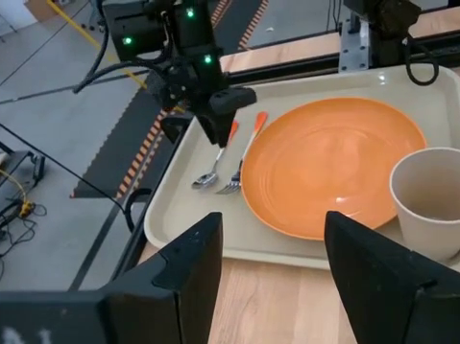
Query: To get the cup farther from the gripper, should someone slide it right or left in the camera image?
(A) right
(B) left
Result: A
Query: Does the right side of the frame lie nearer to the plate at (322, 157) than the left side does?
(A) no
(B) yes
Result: B
